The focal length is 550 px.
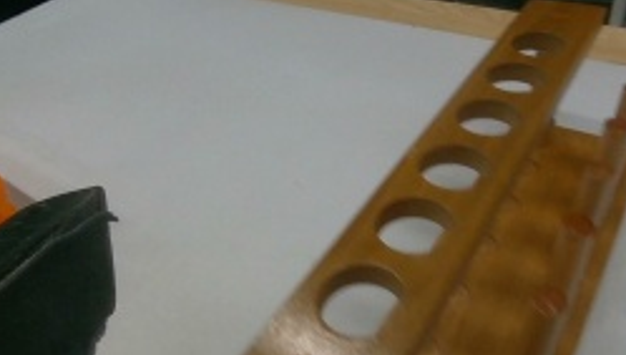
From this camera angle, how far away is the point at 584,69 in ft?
1.199

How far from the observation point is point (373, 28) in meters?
0.449

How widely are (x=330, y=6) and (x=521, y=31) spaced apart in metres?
0.332

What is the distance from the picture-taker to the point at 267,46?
1.473ft

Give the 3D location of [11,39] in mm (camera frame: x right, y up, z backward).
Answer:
(-294, 135, -534)

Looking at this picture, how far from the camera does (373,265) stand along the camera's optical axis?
14.7 centimetres

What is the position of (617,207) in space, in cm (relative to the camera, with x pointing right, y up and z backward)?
(13.8, -1.4, -24.6)

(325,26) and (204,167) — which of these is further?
(325,26)

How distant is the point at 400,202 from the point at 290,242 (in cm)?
11.9

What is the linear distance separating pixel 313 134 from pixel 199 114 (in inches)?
3.48

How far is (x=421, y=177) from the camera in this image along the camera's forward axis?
173mm

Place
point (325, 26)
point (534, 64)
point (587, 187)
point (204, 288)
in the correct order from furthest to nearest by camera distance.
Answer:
point (325, 26), point (204, 288), point (534, 64), point (587, 187)

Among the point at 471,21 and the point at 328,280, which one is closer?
the point at 328,280

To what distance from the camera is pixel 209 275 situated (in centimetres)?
26.7

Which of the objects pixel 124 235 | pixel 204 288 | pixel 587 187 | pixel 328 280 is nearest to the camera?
pixel 328 280

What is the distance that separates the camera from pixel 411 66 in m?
0.396

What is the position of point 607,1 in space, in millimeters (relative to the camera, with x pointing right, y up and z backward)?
(963, 577, -1765)

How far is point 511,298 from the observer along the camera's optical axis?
21.7 centimetres

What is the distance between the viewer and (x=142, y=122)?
384mm

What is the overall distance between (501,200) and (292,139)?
7.69 inches

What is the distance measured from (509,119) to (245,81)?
250 mm

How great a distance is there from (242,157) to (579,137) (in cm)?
19.1
